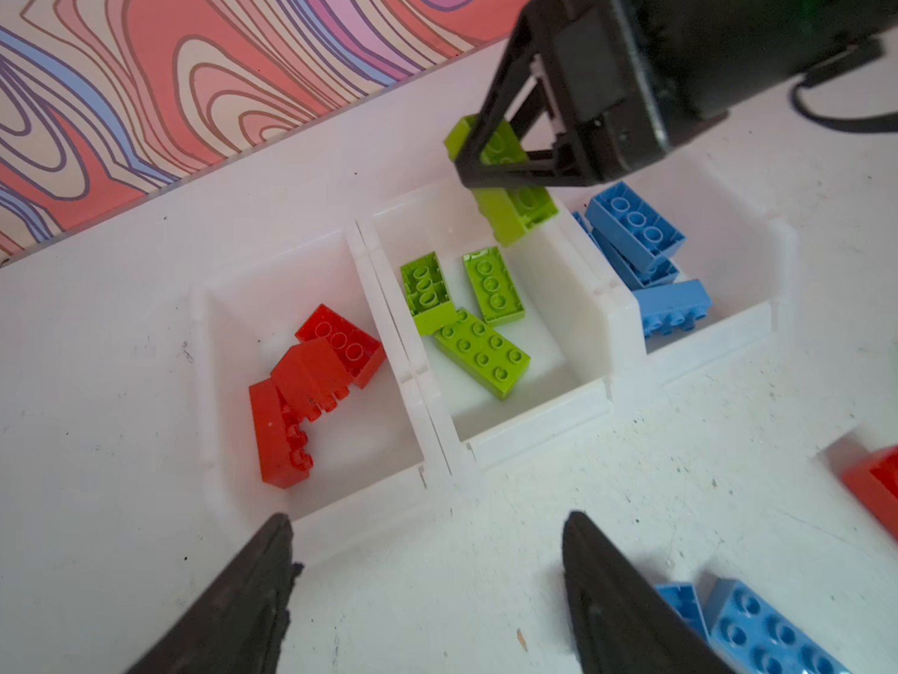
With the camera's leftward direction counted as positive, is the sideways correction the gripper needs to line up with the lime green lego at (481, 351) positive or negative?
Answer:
Negative.
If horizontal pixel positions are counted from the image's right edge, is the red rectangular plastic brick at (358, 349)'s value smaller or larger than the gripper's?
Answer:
Larger.
